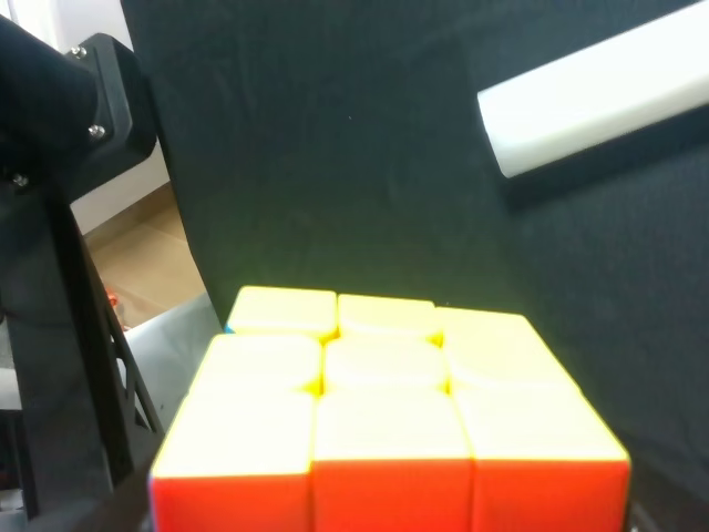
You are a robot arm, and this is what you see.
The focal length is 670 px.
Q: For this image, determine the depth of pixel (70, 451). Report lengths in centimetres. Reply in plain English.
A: Close to 40.7 centimeters.
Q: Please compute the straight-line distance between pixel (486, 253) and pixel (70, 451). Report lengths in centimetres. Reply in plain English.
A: Roughly 27.2 centimeters in a straight line.
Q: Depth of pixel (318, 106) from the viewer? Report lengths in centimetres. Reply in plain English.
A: Pixel (318, 106) sits about 42.7 centimeters away.
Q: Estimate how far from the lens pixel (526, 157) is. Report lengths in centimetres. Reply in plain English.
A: Estimated at 33.8 centimeters.
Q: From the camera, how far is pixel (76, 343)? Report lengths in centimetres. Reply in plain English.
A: 42.3 centimeters or so.
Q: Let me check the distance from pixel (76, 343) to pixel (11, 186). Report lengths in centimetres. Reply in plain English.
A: My estimate is 11.6 centimeters.
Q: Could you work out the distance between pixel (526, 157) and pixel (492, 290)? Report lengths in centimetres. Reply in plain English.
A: That's roughly 7.3 centimeters.
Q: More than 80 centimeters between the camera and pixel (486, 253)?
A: no
